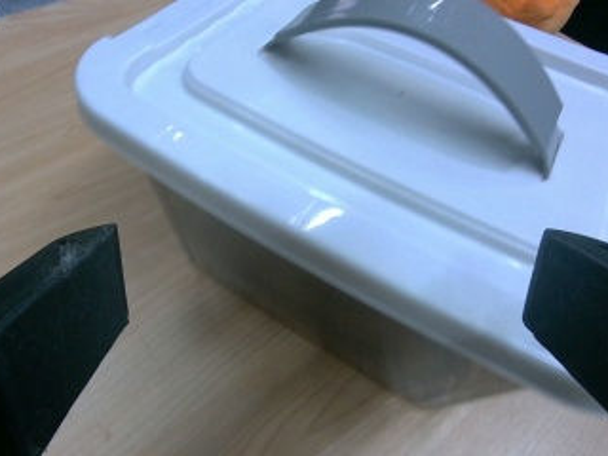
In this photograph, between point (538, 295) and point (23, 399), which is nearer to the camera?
point (23, 399)

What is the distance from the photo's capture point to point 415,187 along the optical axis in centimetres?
14.6

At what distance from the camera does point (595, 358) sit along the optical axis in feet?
0.250

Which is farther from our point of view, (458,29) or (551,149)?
(551,149)

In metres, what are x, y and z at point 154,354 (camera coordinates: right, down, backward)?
(-0.085, 0.072, -0.231)

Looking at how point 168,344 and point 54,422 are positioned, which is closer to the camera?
point 54,422

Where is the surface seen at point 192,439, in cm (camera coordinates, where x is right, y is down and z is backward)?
(-5.7, 10.9, -20.9)

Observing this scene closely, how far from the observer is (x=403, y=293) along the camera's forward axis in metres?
0.124

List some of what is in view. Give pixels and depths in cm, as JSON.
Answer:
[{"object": "box", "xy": [377, 171], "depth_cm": 14.9}]

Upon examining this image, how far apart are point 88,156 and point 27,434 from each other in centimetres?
28.9

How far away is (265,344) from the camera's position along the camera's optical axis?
9.46 inches

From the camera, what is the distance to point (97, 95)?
15.6 centimetres

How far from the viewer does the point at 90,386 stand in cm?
21.8

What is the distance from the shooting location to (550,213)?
14.8cm

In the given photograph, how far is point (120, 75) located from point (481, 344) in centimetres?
16.2

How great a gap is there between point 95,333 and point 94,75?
0.409 feet

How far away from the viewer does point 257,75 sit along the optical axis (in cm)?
17.2

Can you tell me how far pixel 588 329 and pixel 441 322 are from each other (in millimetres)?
47
